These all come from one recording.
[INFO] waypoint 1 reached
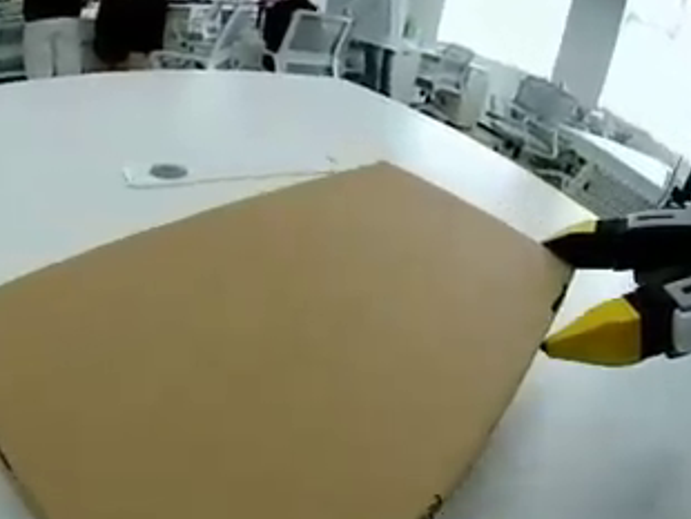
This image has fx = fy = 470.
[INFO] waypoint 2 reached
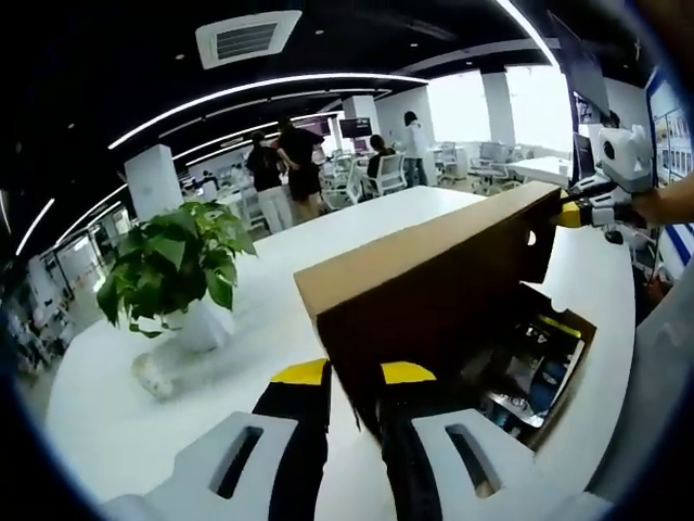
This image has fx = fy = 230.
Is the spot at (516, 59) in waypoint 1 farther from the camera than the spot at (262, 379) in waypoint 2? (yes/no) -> yes
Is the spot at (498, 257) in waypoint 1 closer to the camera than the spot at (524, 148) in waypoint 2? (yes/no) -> yes
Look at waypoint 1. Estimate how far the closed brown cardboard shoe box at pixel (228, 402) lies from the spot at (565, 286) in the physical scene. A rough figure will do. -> 8 in
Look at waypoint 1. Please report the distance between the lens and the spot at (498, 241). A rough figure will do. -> 10 in
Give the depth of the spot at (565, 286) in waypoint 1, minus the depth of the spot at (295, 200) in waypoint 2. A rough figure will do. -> -103 in
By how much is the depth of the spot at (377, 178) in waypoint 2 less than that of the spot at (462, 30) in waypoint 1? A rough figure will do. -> 85 in
